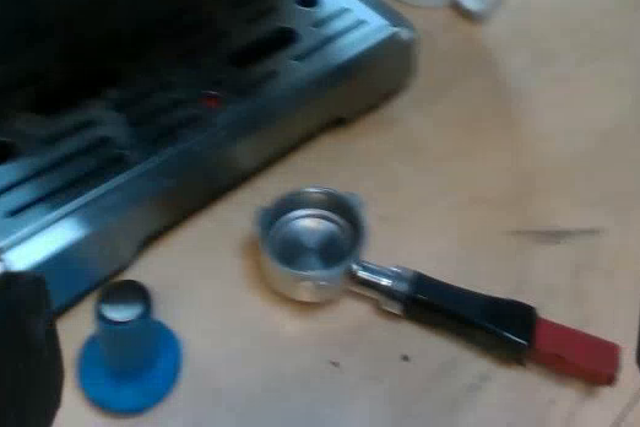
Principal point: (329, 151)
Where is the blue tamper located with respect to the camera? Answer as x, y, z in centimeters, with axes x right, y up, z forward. [-9.2, -9.7, 34.8]
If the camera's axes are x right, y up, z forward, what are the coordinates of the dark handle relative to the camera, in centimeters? [9.1, -9.2, 40.1]
